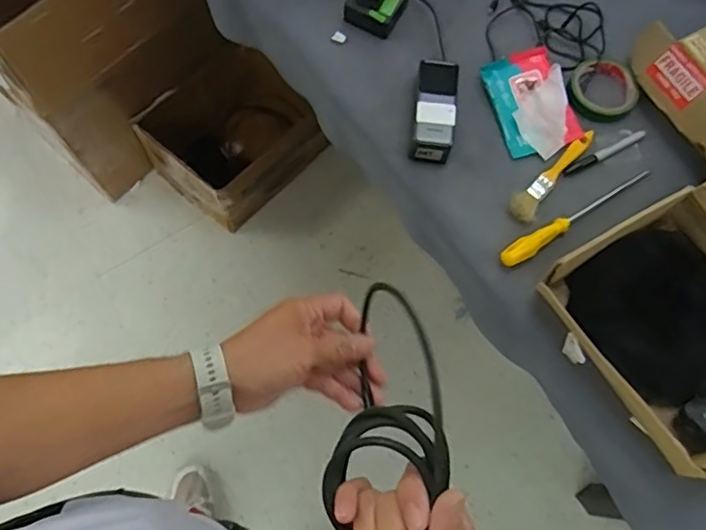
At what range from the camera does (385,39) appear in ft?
2.794

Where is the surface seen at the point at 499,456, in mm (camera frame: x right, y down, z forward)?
(336, 439, 1365)

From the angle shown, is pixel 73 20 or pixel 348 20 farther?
pixel 73 20

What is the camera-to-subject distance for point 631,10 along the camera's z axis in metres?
0.900

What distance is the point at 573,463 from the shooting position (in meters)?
1.355

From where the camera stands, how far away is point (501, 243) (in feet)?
2.486

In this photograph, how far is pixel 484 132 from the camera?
0.808 meters

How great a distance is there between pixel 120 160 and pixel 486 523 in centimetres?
122.4

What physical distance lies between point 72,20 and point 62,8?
0.031 metres

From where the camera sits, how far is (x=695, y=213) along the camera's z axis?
0.733 meters

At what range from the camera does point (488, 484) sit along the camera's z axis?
1361mm

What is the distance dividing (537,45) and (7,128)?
4.524ft

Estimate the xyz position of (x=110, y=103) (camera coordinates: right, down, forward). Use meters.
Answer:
(-0.519, -0.347, 1.276)

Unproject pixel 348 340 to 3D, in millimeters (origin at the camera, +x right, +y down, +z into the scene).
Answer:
(-4, 62, 489)

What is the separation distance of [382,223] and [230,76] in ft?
1.695

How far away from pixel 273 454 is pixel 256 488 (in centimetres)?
8.0

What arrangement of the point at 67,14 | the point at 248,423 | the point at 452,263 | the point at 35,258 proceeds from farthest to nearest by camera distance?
the point at 35,258 → the point at 248,423 → the point at 67,14 → the point at 452,263

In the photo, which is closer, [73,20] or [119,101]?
[73,20]

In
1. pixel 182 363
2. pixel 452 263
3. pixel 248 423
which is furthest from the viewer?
pixel 248 423

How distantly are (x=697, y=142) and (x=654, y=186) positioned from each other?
2.90 inches

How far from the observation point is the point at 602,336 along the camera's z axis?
0.690 meters

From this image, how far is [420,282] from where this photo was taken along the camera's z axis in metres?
1.508

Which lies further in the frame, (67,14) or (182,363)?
(67,14)
